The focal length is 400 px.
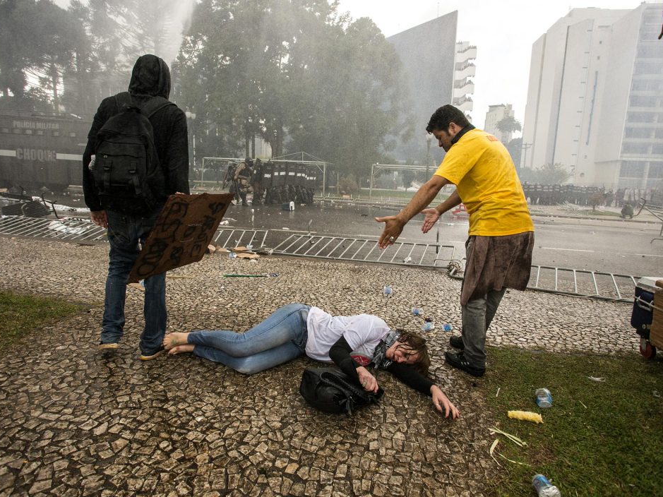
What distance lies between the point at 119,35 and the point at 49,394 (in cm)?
2559

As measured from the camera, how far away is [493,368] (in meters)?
2.95

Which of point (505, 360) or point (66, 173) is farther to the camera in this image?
point (66, 173)

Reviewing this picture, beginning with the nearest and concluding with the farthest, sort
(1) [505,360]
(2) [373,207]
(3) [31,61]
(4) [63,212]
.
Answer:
(1) [505,360] < (4) [63,212] < (2) [373,207] < (3) [31,61]

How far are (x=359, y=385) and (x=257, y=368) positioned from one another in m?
0.70

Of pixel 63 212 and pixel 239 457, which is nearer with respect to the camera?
pixel 239 457

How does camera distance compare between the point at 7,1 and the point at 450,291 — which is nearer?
the point at 450,291

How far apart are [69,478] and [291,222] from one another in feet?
32.0

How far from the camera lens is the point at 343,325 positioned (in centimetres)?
271

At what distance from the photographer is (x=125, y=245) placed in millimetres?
2616

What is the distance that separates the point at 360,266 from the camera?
6.11m

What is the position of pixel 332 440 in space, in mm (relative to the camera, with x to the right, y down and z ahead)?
(5, 991, 2063)

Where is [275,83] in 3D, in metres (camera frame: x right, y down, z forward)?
(-3.33, -9.75, 23.76)

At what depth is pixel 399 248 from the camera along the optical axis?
24.9ft

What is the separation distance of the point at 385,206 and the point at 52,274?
1610cm

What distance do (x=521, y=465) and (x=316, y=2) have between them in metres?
29.4

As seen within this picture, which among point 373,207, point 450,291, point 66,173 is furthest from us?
point 373,207

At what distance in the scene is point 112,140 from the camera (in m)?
2.36

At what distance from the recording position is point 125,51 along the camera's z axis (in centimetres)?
2271

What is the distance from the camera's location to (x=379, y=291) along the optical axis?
4.84m

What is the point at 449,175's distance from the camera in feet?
8.50

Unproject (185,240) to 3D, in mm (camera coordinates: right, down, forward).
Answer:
(-974, -54, 2695)

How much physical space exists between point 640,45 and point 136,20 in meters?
62.2
